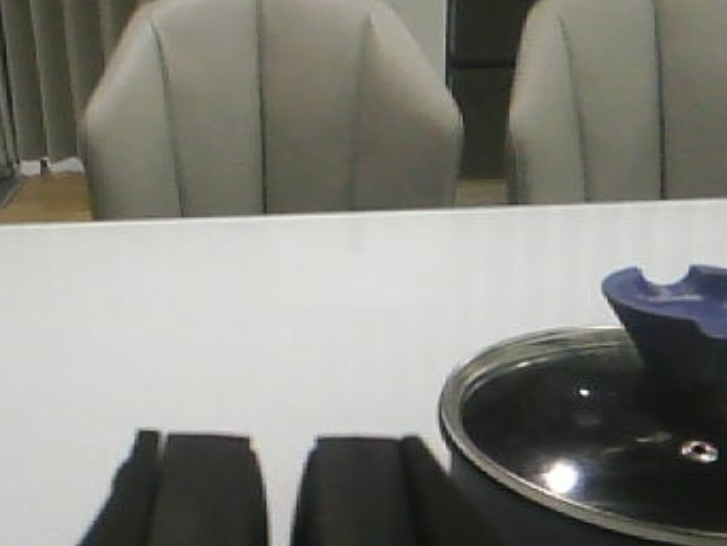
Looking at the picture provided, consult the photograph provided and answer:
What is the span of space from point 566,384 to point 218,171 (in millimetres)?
1016

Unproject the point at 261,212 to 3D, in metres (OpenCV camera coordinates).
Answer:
(-0.139, -0.082, 1.408)

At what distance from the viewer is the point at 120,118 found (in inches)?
49.77

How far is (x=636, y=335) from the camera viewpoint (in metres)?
0.375

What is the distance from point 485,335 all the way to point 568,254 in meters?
0.177

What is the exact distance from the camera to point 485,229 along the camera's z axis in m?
0.896

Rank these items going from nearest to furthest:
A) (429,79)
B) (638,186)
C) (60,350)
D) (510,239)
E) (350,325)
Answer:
(60,350) < (350,325) < (510,239) < (429,79) < (638,186)

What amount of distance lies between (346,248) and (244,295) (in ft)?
0.415

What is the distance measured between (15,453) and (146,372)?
0.363 ft

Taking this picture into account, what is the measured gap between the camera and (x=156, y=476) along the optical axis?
101 millimetres

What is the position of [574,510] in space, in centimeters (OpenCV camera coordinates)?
(6.4, 7.3, 33.0)

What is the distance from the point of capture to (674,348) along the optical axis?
36.5cm

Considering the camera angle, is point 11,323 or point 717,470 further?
point 11,323

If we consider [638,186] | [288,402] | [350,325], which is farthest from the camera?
[638,186]

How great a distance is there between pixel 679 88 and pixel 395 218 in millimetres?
676

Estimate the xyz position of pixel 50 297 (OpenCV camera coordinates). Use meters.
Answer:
(-0.225, 0.018, 0.737)

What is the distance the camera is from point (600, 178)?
1414 mm

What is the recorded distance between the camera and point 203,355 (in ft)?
2.134

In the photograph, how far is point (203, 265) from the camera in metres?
0.805

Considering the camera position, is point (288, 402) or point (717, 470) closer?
point (717, 470)

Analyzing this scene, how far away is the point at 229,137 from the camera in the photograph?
137.7 centimetres

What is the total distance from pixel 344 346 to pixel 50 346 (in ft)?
0.620

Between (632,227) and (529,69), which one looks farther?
(529,69)
